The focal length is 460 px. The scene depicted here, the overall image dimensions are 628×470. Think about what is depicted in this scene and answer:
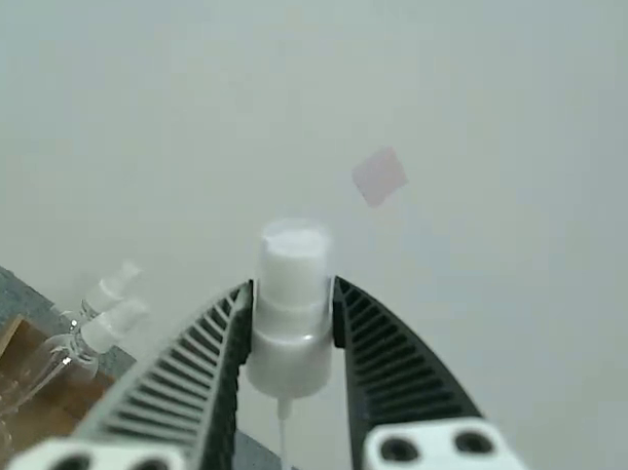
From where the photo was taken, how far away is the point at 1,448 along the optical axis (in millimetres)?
348

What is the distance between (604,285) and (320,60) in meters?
0.540

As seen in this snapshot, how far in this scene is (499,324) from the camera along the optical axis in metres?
0.672

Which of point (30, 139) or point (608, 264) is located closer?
point (30, 139)

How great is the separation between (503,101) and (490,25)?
0.281 feet

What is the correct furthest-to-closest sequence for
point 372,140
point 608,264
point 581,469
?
1. point 581,469
2. point 608,264
3. point 372,140

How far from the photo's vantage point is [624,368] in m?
0.767

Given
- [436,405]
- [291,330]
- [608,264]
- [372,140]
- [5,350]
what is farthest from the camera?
[608,264]

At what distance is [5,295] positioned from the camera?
475mm

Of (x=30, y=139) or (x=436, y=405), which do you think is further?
(x=30, y=139)

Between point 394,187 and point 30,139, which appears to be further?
point 394,187

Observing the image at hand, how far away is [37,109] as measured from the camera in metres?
0.426

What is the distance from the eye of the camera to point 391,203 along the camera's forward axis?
0.558 metres

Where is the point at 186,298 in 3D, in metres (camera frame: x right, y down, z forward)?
(-0.145, 0.072, 0.530)

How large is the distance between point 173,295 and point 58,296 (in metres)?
0.115

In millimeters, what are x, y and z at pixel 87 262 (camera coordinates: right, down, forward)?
(-235, 28, 486)

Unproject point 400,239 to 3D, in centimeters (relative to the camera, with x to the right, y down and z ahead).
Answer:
(10.8, 0.6, 58.0)

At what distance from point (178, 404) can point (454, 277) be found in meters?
0.575

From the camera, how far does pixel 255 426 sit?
0.620 m

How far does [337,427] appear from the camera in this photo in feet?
2.160

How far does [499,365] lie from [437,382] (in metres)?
0.685

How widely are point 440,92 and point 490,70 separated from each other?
64mm

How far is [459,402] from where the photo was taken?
85 mm
